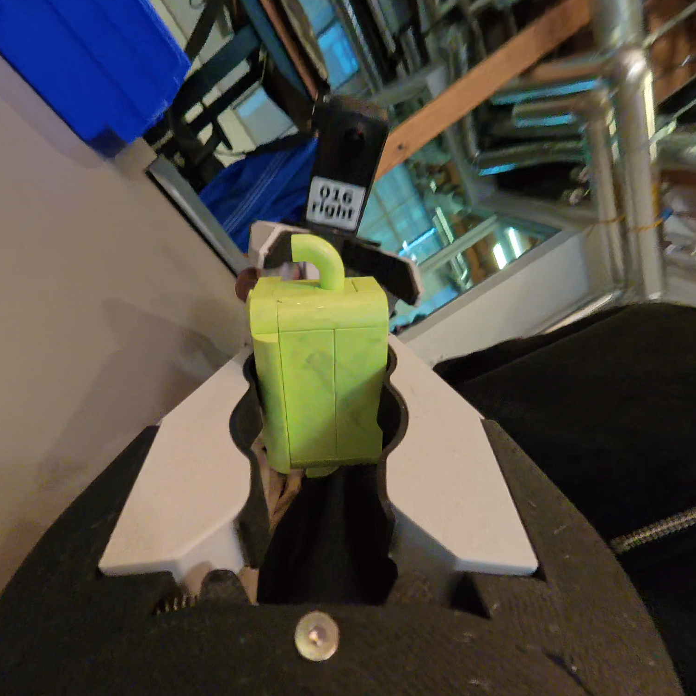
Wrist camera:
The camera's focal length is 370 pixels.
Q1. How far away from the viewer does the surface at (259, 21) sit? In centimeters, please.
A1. The surface at (259, 21) sits about 135 cm away.

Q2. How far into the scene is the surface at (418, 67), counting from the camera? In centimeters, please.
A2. Close to 477 cm.

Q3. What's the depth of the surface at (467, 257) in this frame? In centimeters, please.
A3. 477 cm, roughly.

